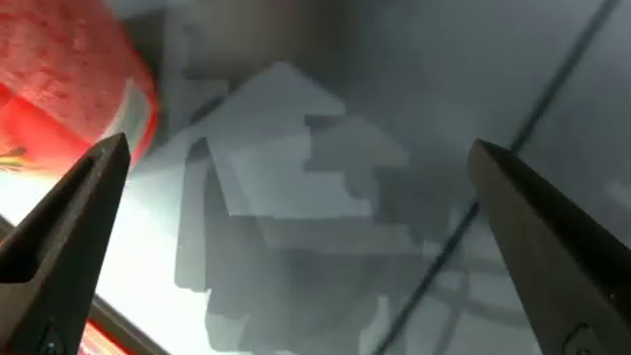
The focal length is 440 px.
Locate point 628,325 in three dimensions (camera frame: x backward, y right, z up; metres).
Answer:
(-0.074, 0.047, -0.022)

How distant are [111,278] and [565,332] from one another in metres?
0.162

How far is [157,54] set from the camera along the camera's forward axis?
20.4 cm

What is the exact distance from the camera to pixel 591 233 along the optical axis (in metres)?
0.092

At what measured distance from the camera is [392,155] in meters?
0.213

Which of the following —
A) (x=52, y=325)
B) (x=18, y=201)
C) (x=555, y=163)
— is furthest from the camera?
(x=555, y=163)

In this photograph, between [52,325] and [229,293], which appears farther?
[229,293]

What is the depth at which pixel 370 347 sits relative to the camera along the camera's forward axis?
0.637 ft

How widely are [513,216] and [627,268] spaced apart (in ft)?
0.080

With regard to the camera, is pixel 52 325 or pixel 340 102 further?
pixel 340 102

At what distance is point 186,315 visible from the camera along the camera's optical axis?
18.5 cm

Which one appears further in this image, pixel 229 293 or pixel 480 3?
pixel 480 3

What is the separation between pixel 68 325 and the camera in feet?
0.272

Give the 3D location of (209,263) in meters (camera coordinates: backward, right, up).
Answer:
(-0.190, -0.046, -0.037)

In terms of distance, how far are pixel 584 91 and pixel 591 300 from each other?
0.187 metres

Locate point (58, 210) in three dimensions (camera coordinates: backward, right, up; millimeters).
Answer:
(-91, -54, -7)

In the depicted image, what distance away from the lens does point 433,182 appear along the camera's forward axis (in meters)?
0.213

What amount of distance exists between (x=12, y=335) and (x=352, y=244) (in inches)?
5.91

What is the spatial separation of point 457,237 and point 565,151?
2.78 inches

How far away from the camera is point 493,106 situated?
0.226 metres

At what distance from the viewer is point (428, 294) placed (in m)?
0.202

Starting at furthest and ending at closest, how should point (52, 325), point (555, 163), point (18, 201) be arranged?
point (555, 163)
point (18, 201)
point (52, 325)

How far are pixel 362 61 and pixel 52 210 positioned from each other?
0.539 feet
